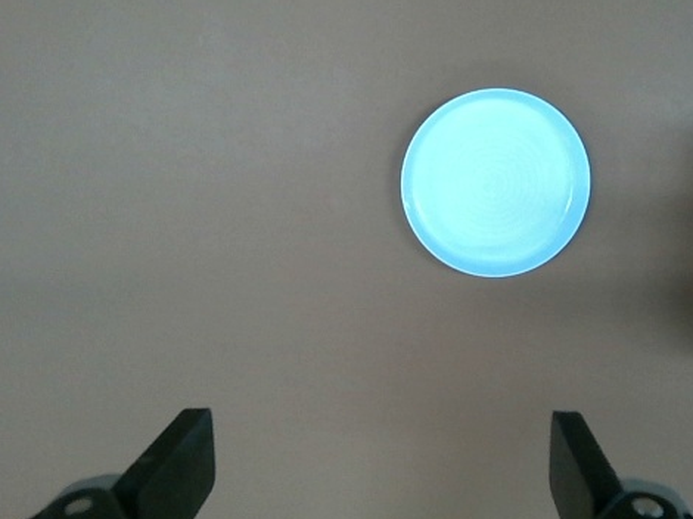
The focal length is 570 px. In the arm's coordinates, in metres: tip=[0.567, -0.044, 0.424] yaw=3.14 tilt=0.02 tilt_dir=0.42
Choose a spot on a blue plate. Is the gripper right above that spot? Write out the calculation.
Blue plate: pixel (496, 165)
Where the gripper would land: (416, 247)
Gap right in the image ~ 0.082 m
Gap up in the image ~ 0.081 m
Image right, in the arm's axes = (cos(yaw), sin(yaw)) = (cos(3.14), sin(3.14)) = (-1.000, 0.002)
Image up, in the arm's axes = (-sin(yaw), cos(yaw)) = (-0.002, -1.000)
Move = gap right * image right + gap up * image up = 0.082 * (-1.000, 0.002) + 0.081 * (-0.002, -1.000) = (-0.082, -0.081) m
Target = tip + move = (0.567, -0.044) + (-0.082, -0.081) = (0.485, -0.125) m
Length of the move = sqrt((-0.082)**2 + (-0.081)**2) = 0.115 m
Lined up (within 0.02 m)? 0.115 >= 0.02, so no
